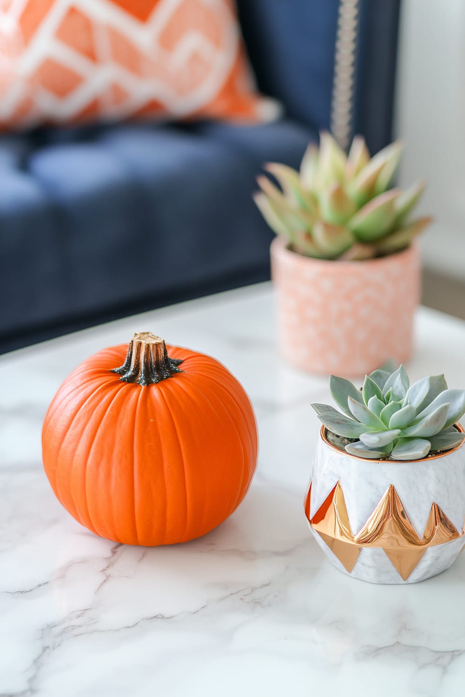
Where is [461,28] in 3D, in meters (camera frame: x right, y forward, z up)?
(0.68, 2.24, 0.95)

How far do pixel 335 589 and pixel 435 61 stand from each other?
2192 millimetres

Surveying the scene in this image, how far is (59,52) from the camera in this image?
63.7 inches

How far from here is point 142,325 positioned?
96cm

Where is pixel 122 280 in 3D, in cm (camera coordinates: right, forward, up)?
(-22, 149, 13)

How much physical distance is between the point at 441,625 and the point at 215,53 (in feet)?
5.12

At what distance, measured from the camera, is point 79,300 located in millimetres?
1455

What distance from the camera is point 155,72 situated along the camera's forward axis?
5.61 ft

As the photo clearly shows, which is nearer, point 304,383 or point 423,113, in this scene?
point 304,383

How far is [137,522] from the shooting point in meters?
0.55

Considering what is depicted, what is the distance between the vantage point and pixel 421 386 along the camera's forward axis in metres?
0.52

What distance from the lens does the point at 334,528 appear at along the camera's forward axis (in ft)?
1.71

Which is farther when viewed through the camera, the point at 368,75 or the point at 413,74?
the point at 413,74

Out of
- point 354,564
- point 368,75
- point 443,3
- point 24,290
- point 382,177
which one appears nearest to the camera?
point 354,564

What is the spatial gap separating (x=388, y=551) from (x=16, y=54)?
1433 mm

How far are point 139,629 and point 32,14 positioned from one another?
4.72 ft

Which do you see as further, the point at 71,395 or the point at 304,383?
the point at 304,383

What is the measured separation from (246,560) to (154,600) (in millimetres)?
78

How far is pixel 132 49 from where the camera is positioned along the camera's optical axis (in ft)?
5.50

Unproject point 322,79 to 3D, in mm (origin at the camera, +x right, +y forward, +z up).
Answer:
(214, 1788, 639)

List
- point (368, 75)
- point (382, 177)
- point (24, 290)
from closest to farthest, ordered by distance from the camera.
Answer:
point (382, 177), point (24, 290), point (368, 75)

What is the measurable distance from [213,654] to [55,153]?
1292 mm

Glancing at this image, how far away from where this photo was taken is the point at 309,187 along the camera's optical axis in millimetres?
886
